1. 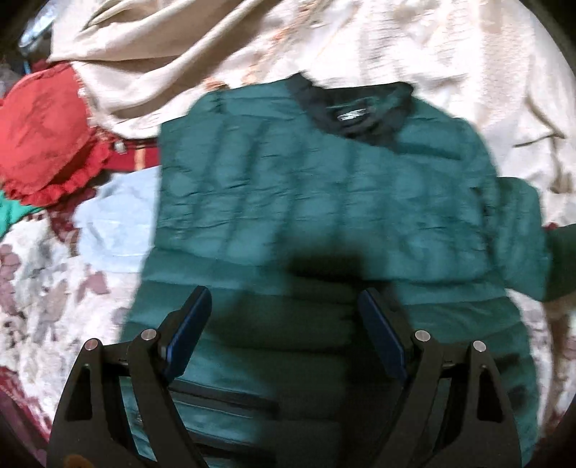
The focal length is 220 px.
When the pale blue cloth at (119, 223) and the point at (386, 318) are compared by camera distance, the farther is the pale blue cloth at (119, 223).
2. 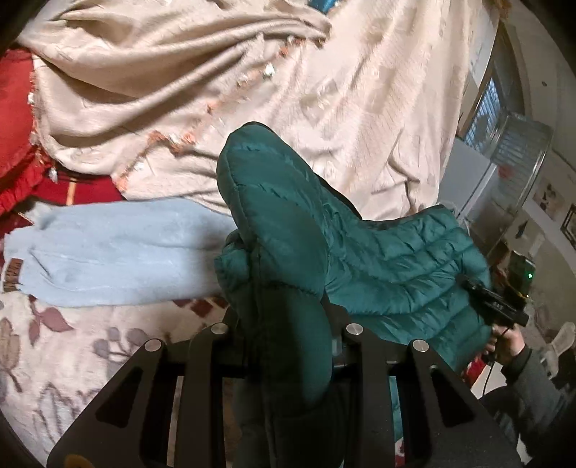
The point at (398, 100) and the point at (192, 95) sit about 51.2 cm from each other.
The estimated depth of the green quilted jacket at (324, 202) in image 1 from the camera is 21.3 cm.
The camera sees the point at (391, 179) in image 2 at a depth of 59.7 cm.
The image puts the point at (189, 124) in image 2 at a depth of 32.0 cm.
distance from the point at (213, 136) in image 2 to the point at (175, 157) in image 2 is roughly 7.5 cm
